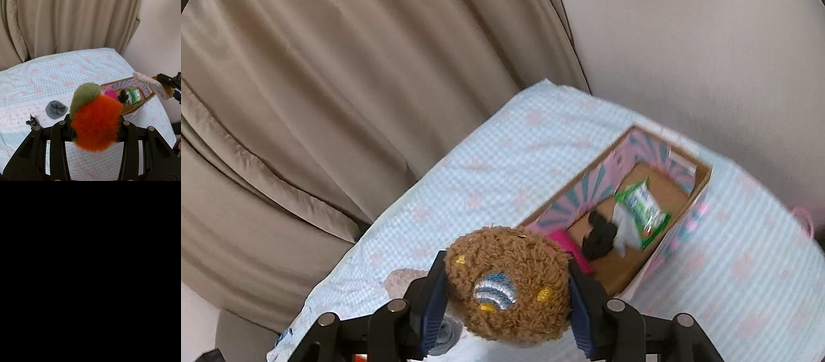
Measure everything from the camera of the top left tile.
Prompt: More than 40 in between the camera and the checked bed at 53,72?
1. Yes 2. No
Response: 2.

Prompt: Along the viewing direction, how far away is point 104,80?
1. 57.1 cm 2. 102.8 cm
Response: 1.

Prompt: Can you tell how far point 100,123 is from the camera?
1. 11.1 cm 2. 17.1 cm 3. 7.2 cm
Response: 3.

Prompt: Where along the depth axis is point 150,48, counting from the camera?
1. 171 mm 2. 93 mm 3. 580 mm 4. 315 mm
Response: 3.

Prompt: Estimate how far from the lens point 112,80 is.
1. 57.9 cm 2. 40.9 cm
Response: 1.

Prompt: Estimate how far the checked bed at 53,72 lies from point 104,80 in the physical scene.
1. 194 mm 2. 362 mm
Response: 2.

